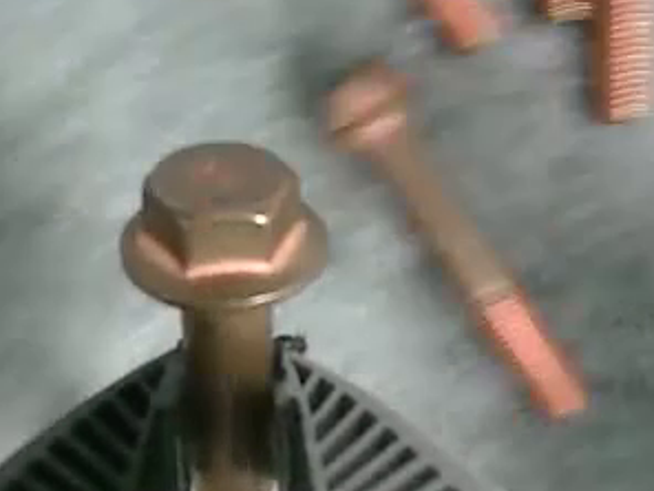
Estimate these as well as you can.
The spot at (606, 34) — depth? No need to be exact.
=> I'd say 8 inches.
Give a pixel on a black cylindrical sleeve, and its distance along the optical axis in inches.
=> I can't see the black cylindrical sleeve here.
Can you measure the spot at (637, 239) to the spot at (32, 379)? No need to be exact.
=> I get 5 inches.
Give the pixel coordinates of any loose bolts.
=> (454, 244)
